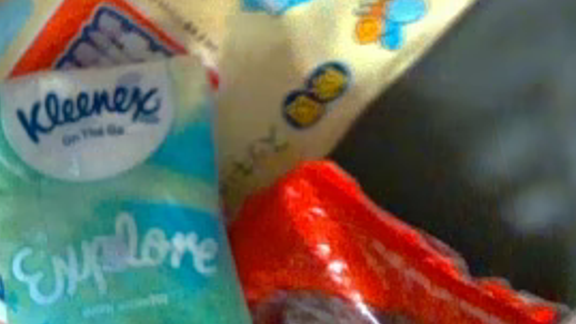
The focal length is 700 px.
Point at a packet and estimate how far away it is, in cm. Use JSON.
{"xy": [93, 138], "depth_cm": 14.6}
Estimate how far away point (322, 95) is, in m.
0.172
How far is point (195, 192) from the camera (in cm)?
15.1
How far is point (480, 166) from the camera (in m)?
0.206
